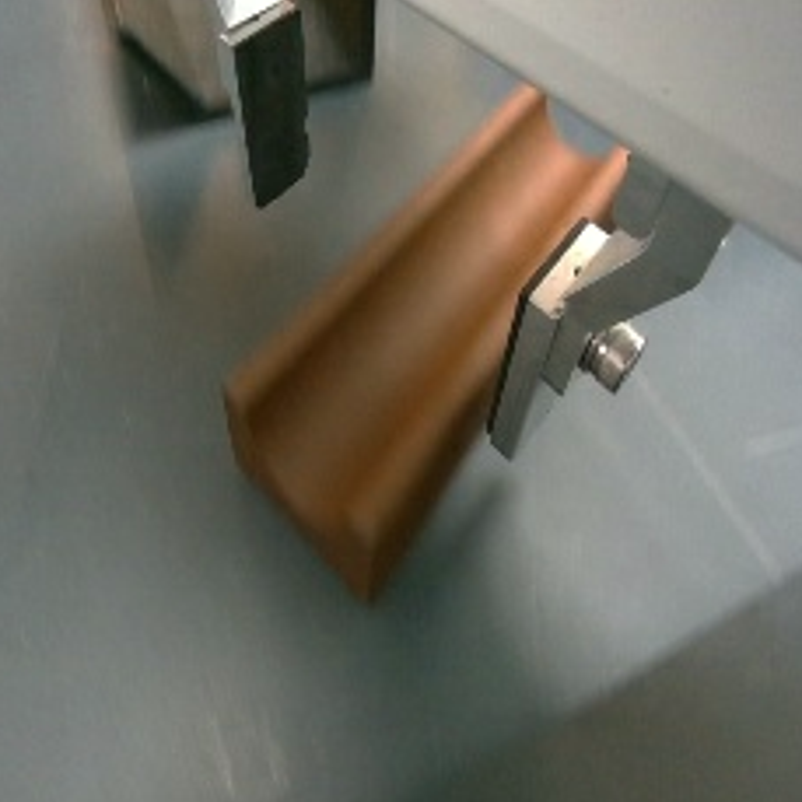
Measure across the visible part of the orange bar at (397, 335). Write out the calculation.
Physical size ≈ 14.6 cm
Edge pixels: (289, 510), (541, 106)
Size in the image = √((541 - 289)² + (510 - 106)²) = 476 px
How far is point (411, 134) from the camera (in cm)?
23.2
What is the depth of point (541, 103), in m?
0.200
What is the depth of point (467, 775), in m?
0.118
